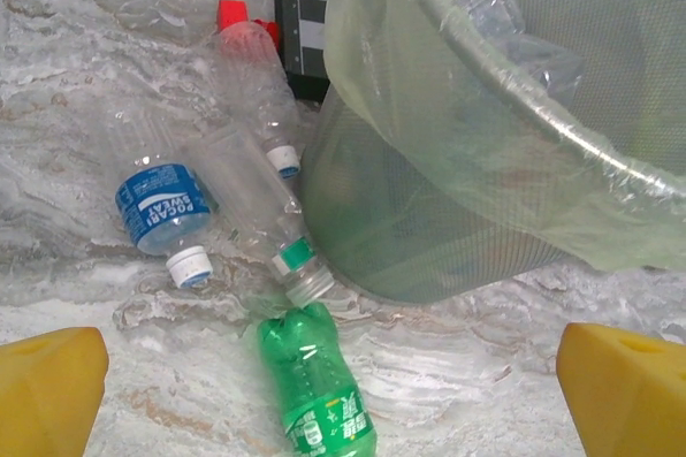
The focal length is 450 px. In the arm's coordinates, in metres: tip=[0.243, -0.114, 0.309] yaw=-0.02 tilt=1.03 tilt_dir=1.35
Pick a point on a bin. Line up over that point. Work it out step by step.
Bin: pixel (502, 77)
Where the gripper would land: (206, 424)
Error right in the picture ≈ 0.073 m
Error up in the picture ≈ 0.105 m
Picture right, in the arm's axes = (cos(yaw), sin(yaw)) = (cos(-0.02), sin(-0.02)) = (1.000, -0.020)
Picture up, in the arm's axes = (-sin(yaw), cos(yaw)) = (0.020, 1.000)
Move = error right × picture right + error up × picture up = 0.073 × (1.000, -0.020) + 0.105 × (0.020, 1.000) = (0.075, 0.104) m
Goal = tip + move = (0.243, -0.114) + (0.075, 0.104) = (0.318, -0.010) m
Distance to move = √(0.075² + 0.104²) = 0.128 m
Lined up before the move (within 0.02 m)? 0.128 ≥ 0.02, so no
